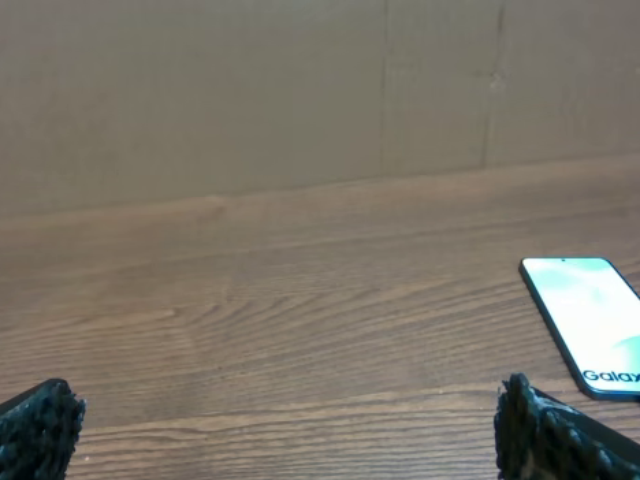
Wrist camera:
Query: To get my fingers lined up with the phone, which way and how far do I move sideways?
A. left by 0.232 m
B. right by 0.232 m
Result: B. right by 0.232 m
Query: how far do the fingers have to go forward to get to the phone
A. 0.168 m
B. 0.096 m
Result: A. 0.168 m
